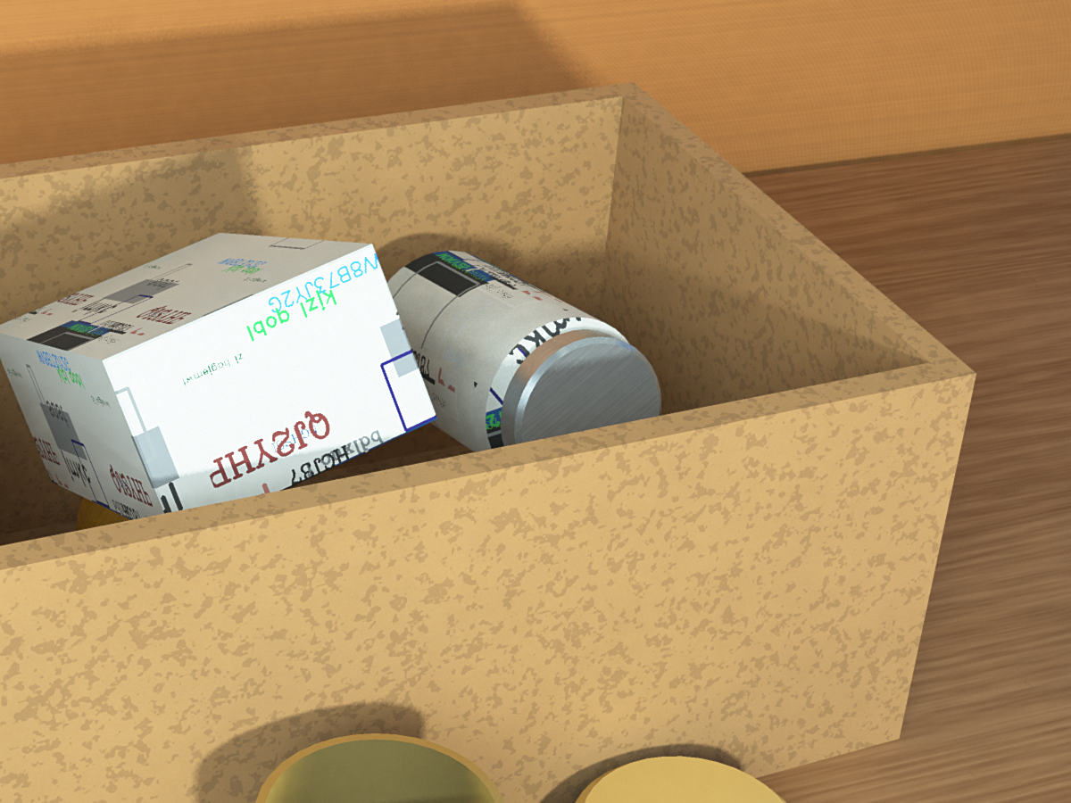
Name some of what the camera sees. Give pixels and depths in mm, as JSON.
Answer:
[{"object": "jar", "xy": [514, 356], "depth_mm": 909}]

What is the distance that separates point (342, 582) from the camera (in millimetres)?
788

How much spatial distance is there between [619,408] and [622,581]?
92 millimetres

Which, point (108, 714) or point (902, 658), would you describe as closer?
point (108, 714)

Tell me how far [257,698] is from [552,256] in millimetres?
342

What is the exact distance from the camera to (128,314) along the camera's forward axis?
0.852 metres

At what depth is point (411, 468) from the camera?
0.790 m

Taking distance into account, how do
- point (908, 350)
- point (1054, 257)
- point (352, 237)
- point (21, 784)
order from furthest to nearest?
point (1054, 257)
point (352, 237)
point (908, 350)
point (21, 784)

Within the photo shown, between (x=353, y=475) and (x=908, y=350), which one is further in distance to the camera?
(x=353, y=475)

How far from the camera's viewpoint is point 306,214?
1011mm

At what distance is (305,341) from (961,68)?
2.369 ft

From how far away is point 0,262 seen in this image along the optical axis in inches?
37.67

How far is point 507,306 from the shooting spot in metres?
0.937

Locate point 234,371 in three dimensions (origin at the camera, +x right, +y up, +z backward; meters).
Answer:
(-0.099, 0.010, -0.799)

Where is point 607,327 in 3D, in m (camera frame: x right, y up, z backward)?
(0.027, 0.028, -0.926)

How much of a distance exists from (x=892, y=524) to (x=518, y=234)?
250 millimetres

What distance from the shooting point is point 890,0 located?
4.529 feet

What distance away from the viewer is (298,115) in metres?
1.264
